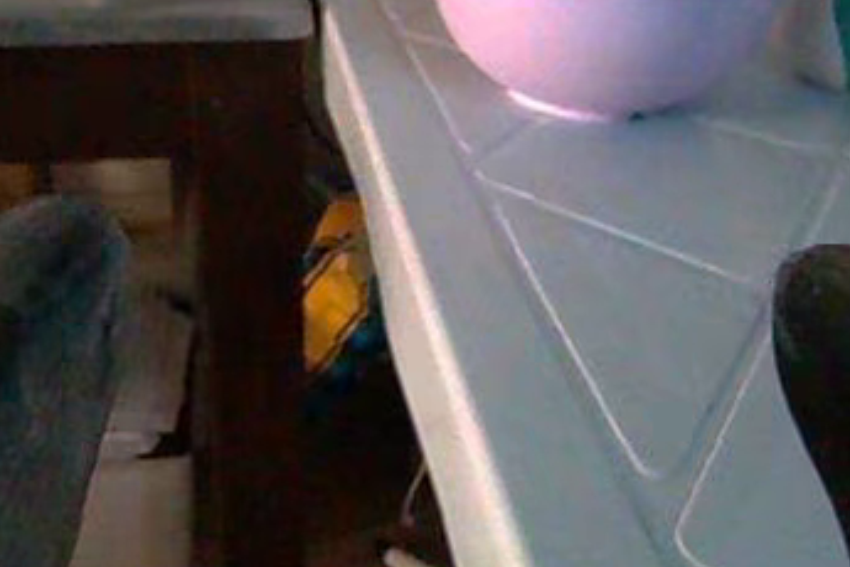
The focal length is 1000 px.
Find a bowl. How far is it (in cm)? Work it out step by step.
Pixel: (604, 13)
Edge pixels: (442, 12), (777, 12)
Size in pixels = 777 - 442 = 335 px
Physical size: about 12.2 cm
Distance = focal length * physical size / size in pixels = 1000 * 12.2 / 335 = 36.4 cm
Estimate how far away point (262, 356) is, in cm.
65.7
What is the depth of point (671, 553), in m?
0.19
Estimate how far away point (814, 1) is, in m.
0.41
